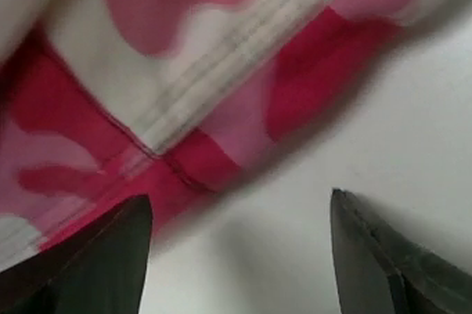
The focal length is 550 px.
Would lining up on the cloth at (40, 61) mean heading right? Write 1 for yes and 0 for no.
0
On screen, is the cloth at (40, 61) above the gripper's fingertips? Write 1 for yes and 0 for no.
1.
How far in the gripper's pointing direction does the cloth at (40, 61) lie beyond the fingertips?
Something like 1.2 in.
